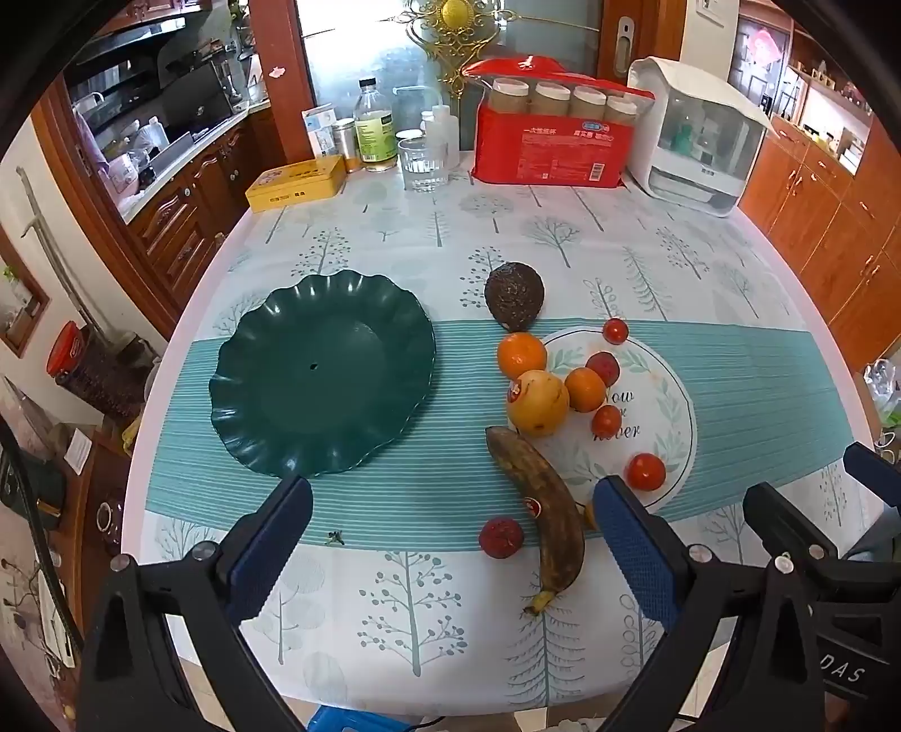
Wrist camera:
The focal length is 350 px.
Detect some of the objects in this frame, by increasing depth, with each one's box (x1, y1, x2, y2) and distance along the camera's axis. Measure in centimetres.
1. brown banana: [486, 426, 585, 615]; 22.9 cm
2. red cherry tomato: [479, 517, 524, 559]; 23.2 cm
3. red cherry tomato: [625, 453, 666, 492]; 24.9 cm
4. small orange fruit: [506, 370, 569, 437]; 25.9 cm
5. red cherry tomato: [591, 404, 622, 439]; 27.8 cm
6. small orange fruit: [565, 367, 606, 412]; 28.3 cm
7. red cherry tomato: [586, 351, 621, 388]; 30.1 cm
8. small orange fruit: [497, 332, 547, 381]; 30.1 cm
9. white round placemat: [530, 327, 698, 512]; 30.4 cm
10. dark avocado: [485, 262, 545, 332]; 31.8 cm
11. dark green scalloped plate: [209, 270, 436, 477]; 32.7 cm
12. red cherry tomato: [603, 318, 629, 345]; 33.1 cm
13. red paper cup package: [462, 56, 654, 188]; 41.0 cm
14. clear drinking glass: [398, 137, 448, 192]; 49.1 cm
15. green labeled bottle: [354, 78, 397, 171]; 49.2 cm
16. yellow tin box: [246, 155, 346, 212]; 50.0 cm

